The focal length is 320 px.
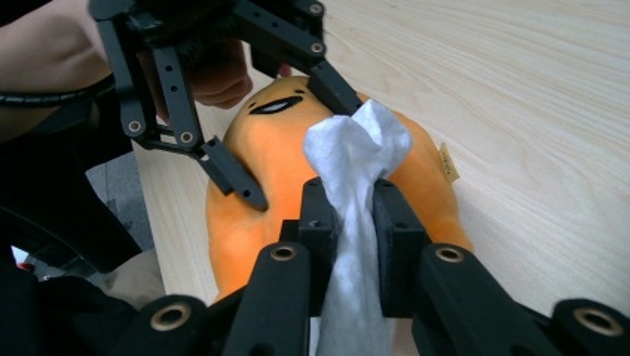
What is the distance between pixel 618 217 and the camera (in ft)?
0.551

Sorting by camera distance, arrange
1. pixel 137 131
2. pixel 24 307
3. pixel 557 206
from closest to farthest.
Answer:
pixel 137 131, pixel 557 206, pixel 24 307

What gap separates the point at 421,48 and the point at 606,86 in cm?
14.9

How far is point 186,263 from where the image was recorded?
0.771 feet

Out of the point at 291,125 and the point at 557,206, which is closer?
the point at 291,125

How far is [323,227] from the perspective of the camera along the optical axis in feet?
0.247

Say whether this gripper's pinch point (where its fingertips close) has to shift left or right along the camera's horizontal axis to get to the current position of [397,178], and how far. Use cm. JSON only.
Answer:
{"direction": "right", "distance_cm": 2.4}

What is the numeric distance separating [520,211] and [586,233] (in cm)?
3.1

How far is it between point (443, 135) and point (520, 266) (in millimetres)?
105

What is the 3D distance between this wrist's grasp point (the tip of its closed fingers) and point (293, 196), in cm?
1.6

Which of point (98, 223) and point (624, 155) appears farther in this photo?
point (98, 223)

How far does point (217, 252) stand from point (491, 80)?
0.246 meters

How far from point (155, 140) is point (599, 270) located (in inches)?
8.67

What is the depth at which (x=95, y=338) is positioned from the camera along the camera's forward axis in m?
0.263

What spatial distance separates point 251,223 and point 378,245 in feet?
0.193

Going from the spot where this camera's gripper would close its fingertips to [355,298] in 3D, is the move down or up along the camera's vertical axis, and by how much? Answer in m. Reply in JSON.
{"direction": "down", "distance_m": 0.021}

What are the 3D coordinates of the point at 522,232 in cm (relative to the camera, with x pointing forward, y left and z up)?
(17.8, -11.5, -3.0)

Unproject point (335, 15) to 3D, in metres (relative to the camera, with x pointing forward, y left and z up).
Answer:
(0.413, -0.026, 0.209)

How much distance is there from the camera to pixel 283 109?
15.7cm

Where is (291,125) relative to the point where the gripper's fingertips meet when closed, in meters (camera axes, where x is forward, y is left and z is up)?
(0.035, 0.019, 0.031)

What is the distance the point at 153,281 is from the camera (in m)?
0.339

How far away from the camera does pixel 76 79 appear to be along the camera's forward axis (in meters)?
0.226

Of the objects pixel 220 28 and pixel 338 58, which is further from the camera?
pixel 338 58

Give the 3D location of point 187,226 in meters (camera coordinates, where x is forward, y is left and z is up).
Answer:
(0.258, 0.101, -0.039)

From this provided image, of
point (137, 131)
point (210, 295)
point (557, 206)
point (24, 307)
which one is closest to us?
point (137, 131)

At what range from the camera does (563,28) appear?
27.1 cm

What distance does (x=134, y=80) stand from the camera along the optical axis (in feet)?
0.476
